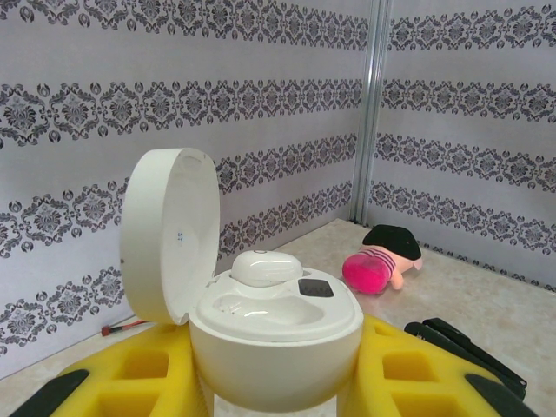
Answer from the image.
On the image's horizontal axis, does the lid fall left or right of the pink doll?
Left.

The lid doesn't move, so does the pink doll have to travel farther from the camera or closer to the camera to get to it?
Closer.

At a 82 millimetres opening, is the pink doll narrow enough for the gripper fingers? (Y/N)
N.

